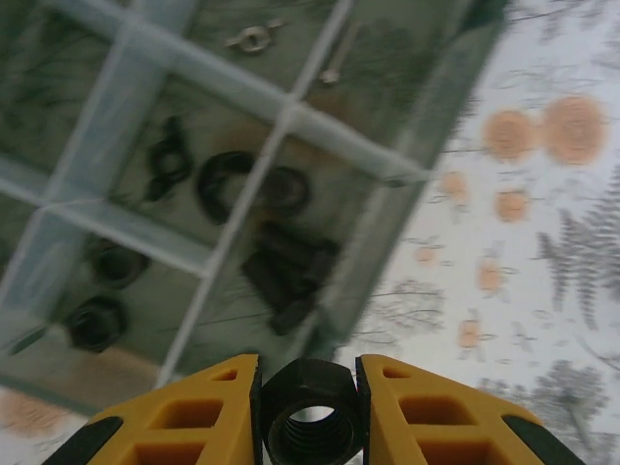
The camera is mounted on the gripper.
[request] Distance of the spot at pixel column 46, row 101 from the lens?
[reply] 0.184 m
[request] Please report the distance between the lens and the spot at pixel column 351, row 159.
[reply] 0.203 m
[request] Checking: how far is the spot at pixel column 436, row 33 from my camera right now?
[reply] 0.206 m
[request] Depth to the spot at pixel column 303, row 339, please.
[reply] 0.211 m
